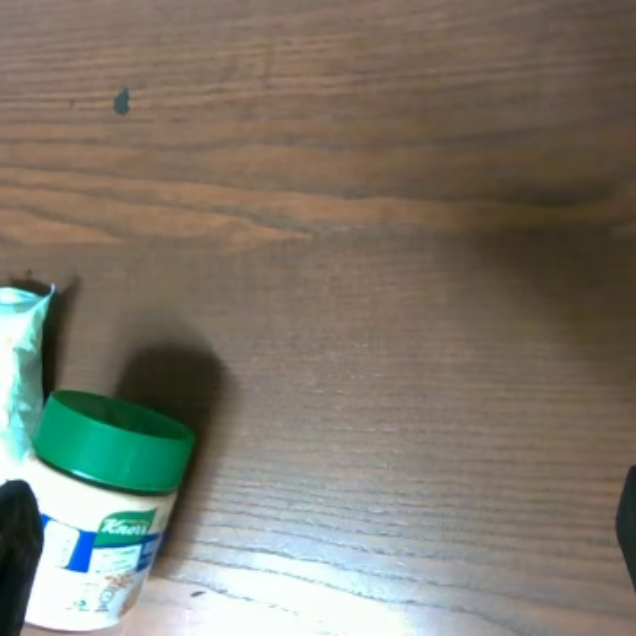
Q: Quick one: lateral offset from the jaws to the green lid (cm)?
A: 8.4 left
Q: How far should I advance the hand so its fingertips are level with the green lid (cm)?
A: 11.2
